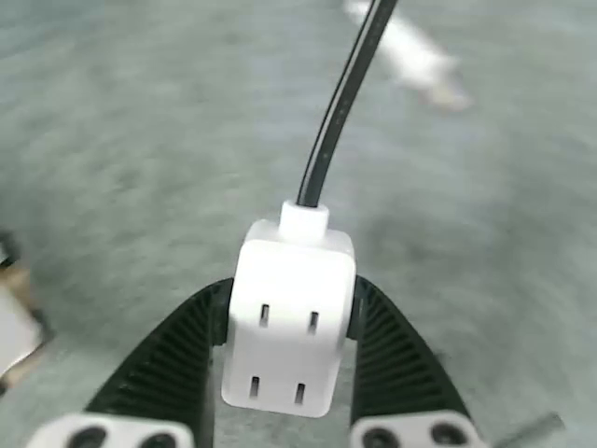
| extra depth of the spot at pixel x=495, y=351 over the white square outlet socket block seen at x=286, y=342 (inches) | 5.6 |
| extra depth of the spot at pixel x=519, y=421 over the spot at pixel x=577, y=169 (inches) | 2.8 |
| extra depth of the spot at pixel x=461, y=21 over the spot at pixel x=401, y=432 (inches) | 4.3 |
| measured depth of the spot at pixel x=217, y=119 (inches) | 7.8 |
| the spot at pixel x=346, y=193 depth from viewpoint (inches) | 8.4 |
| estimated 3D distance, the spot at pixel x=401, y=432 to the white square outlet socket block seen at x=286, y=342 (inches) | 1.9 |
